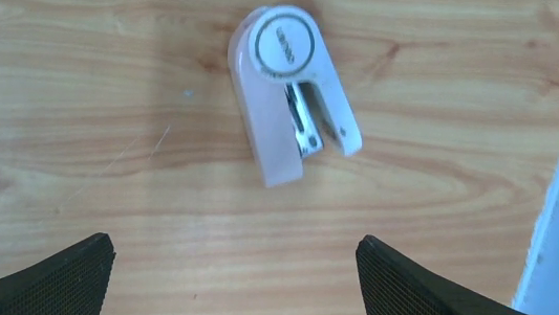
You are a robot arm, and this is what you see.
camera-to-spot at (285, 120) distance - 6.7 inches
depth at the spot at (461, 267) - 9.6 inches
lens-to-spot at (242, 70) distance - 6.4 inches
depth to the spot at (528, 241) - 9.8 inches
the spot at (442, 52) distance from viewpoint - 8.0 inches
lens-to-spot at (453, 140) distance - 8.6 inches
